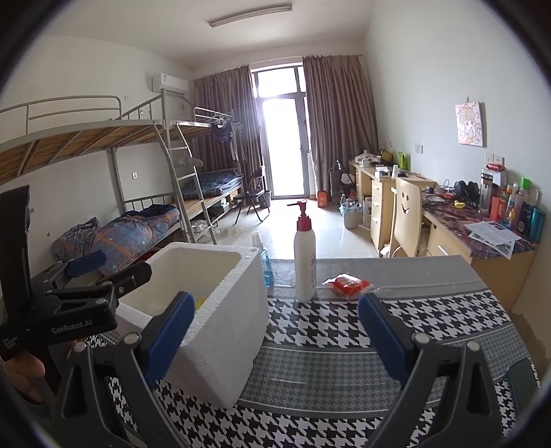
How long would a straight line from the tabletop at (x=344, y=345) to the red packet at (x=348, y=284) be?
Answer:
5.4 in
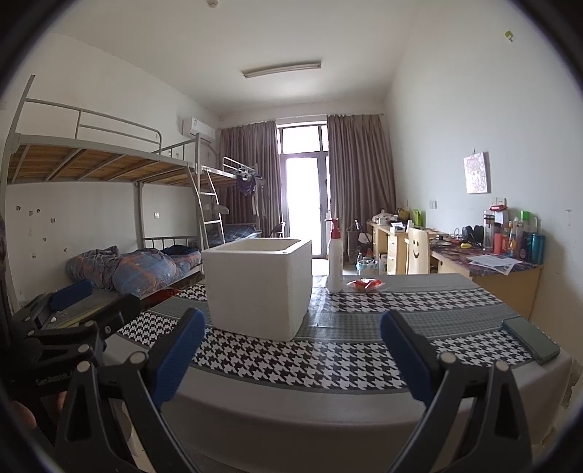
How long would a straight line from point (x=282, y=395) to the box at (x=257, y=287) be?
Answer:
7.0 in
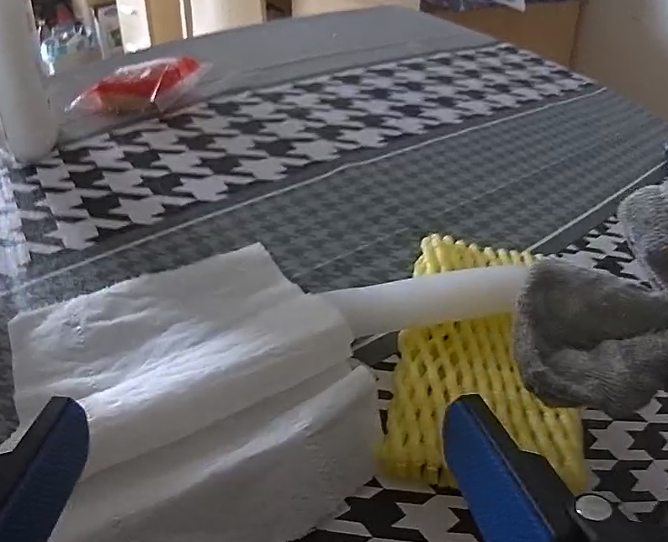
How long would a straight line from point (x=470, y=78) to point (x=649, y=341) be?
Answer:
13.7 in
